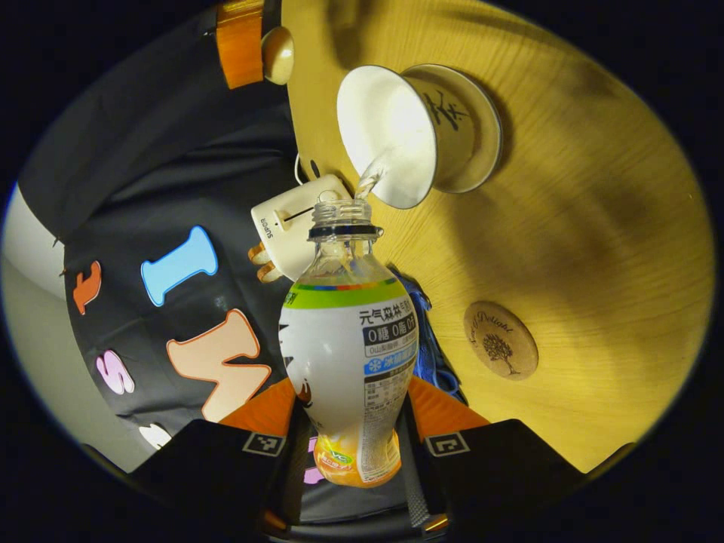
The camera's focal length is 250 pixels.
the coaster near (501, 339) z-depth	0.19 m.
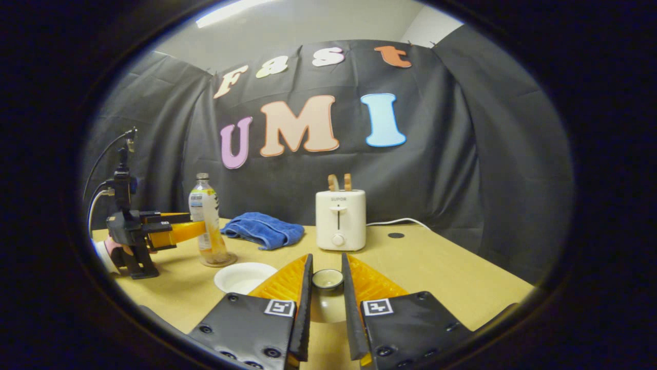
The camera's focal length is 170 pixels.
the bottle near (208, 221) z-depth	0.26 m.
